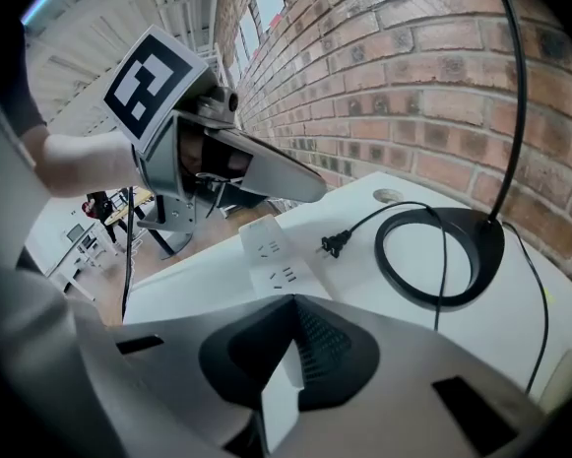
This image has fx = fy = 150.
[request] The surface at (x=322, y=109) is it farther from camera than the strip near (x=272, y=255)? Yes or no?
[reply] yes
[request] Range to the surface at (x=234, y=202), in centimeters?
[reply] about 16 cm
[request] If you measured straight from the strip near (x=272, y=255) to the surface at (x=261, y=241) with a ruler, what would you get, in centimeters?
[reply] about 3 cm
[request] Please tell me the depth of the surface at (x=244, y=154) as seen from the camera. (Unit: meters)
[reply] about 0.09 m
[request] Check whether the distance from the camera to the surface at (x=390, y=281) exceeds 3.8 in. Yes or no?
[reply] yes
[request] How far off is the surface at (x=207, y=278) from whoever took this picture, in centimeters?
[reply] about 19 cm
